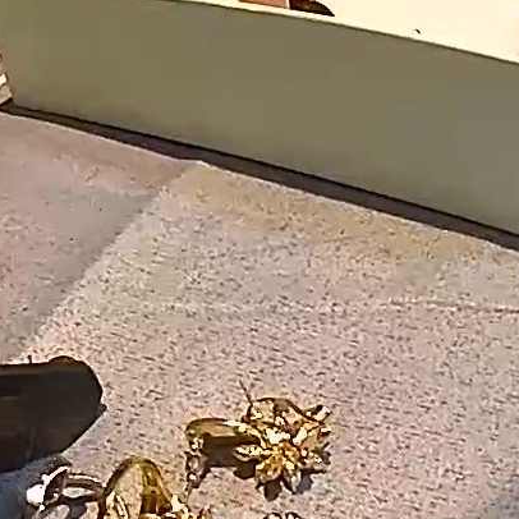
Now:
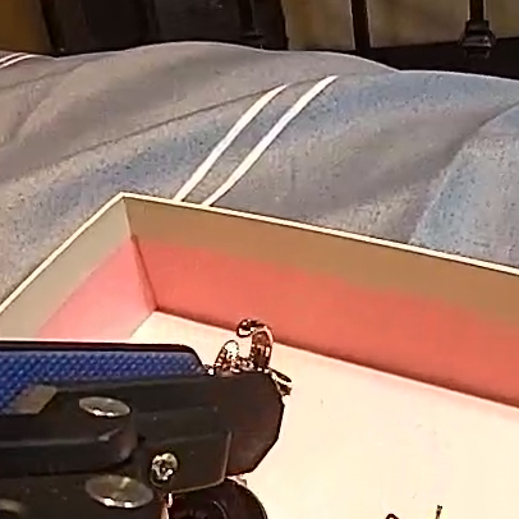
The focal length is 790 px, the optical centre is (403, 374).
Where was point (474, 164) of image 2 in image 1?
out of view
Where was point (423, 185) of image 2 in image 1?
out of view
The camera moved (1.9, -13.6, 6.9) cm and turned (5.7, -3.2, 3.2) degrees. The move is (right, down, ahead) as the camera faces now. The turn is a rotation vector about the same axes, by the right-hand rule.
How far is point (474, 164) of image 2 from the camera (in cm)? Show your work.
In image 1: out of view, so can't triangulate
Depth ~ 29.9 cm
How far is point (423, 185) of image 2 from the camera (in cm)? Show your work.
In image 1: out of view, so can't triangulate
Depth ~ 29.3 cm
